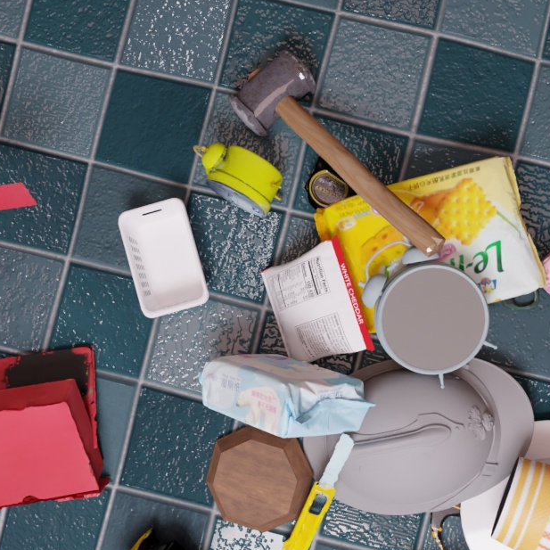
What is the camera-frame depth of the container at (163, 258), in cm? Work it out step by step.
Edges: (148, 204), (178, 311)
Actual size across the line of sight ≈ 13.3 cm
Size in the image = √((178 - 148)² + (311 - 204)²) = 111 px
Focal length ≈ 820 px
Distance from the camera = focal length · actual size / size in the image = 820 · 13.3 / 111 = 98.3 cm
